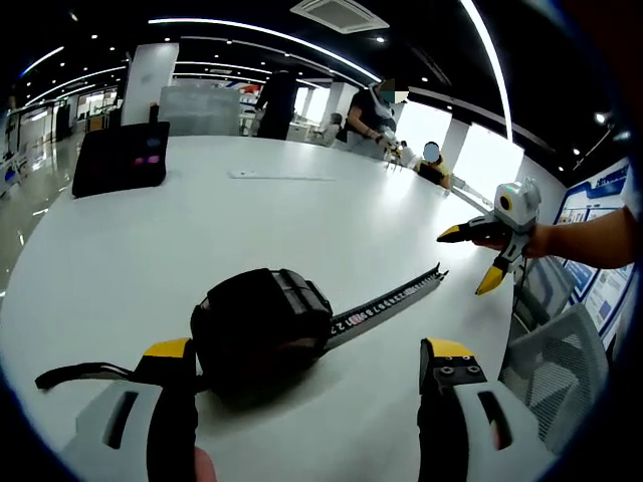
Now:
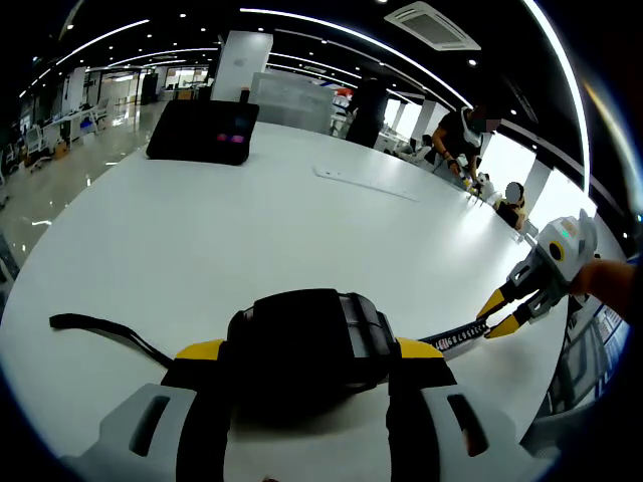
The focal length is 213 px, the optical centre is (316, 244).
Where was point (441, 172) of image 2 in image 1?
[358, 148]
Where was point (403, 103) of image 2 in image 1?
[311, 90]
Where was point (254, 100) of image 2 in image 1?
[164, 115]
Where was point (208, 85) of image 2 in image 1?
[118, 107]
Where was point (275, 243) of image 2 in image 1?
[210, 252]
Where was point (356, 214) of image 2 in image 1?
[278, 206]
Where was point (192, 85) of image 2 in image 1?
[102, 110]
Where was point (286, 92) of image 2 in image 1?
[194, 101]
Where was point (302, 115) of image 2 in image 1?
[212, 121]
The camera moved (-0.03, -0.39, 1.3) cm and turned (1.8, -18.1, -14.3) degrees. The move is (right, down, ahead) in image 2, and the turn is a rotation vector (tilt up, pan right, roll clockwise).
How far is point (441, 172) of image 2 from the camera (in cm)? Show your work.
Match in image 1: (358, 148)
Lens distortion: too large to triangulate
Estimated depth ≈ 128.9 cm
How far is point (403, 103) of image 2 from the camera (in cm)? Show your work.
Match in image 1: (311, 90)
Lens distortion: too large to triangulate
Estimated depth ≈ 501.6 cm
